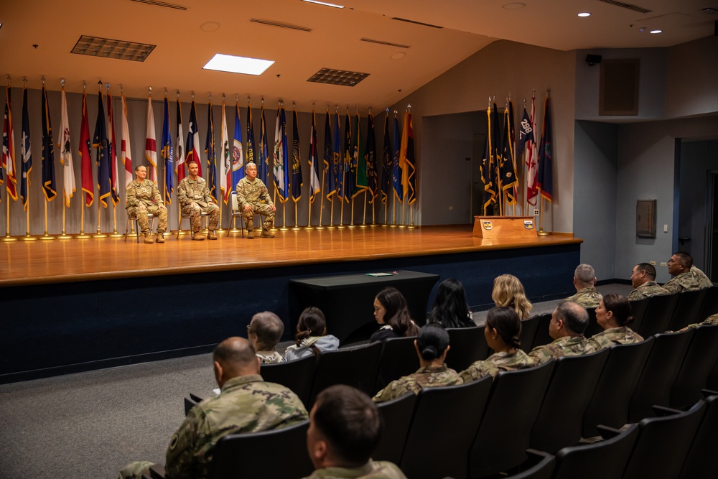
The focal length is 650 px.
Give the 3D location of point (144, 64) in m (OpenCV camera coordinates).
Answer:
(-3.31, -2.71, 9.98)

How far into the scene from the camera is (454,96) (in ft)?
39.4

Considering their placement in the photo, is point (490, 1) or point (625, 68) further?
point (625, 68)

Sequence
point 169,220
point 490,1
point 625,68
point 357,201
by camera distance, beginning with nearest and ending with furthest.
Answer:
point 490,1, point 625,68, point 169,220, point 357,201

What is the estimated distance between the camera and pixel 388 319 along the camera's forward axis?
4137 millimetres

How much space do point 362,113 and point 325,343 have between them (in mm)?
10110

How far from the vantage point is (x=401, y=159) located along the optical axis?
13.0 metres

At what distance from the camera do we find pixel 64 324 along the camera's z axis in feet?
17.1

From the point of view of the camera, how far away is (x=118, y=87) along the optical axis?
10.5 meters

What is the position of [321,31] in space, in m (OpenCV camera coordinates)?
(-0.58, -3.23, 10.01)

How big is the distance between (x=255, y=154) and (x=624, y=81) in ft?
21.1

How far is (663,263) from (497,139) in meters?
3.31

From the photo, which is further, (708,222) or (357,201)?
(357,201)

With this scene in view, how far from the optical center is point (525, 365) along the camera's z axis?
298 cm

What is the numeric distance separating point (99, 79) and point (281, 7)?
10.7 feet

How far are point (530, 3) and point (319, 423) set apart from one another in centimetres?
714

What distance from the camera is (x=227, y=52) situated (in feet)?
33.1

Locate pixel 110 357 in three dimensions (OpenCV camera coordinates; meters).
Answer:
(-2.09, 1.00, 5.45)

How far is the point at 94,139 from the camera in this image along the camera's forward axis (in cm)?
1051

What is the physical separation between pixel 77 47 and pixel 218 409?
8.52 meters

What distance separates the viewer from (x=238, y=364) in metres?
2.29

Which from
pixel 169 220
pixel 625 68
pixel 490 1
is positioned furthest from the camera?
pixel 169 220
